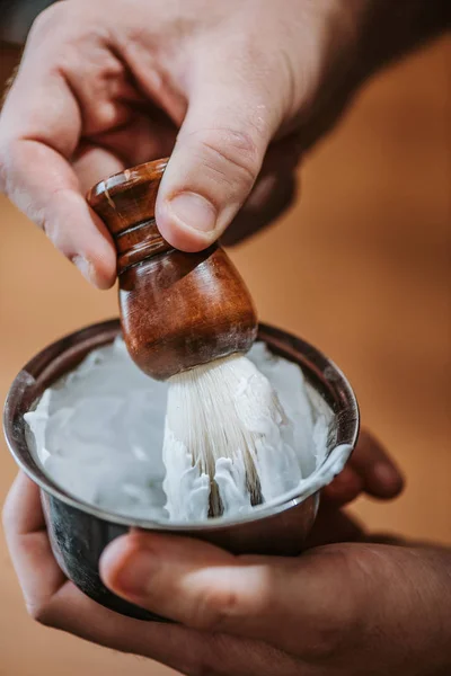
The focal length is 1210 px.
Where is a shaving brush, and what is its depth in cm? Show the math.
Location: (188, 346)
Edge pixels: (131, 170), (253, 501)
Apparent span = sqrt((253 - 131)^2 + (501 - 170)^2) = 353 px
Actual span: about 9.7 cm
Depth = focal length * actual span / apparent span = 1210 * 9.7 / 353 = 33.2 cm
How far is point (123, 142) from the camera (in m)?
0.442
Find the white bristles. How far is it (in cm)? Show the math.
Location: (221, 430)
Edge pixels: (210, 515), (235, 355)
Apparent span = sqrt((235 - 210)^2 + (515 - 355)^2) = 162 px
Actual span: about 4.5 cm
Depth = focal length * actual span / apparent span = 1210 * 4.5 / 162 = 33.6 cm
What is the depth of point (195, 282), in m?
0.328
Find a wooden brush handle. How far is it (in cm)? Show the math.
Location: (170, 284)
Edge pixels: (112, 176), (211, 361)
Apparent span = sqrt((211 - 112)^2 + (361 - 176)^2) = 210 px
Actual span: about 5.7 cm
Depth = focal length * actual span / apparent span = 1210 * 5.7 / 210 = 32.8 cm
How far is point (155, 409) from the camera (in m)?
0.378
